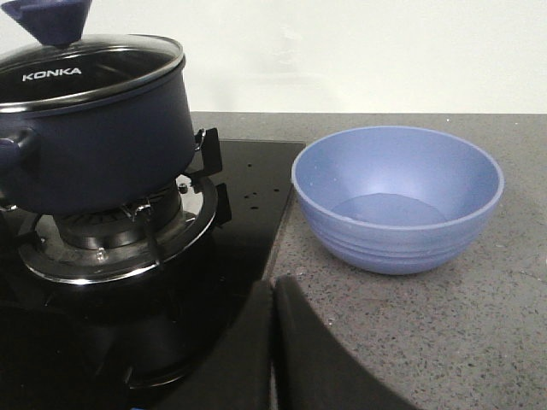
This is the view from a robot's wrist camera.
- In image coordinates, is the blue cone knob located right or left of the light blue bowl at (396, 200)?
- Left
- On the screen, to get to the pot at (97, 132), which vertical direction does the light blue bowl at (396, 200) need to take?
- Up
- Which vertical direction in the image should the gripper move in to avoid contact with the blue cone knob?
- Down
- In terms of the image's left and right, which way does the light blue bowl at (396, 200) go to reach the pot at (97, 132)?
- Left
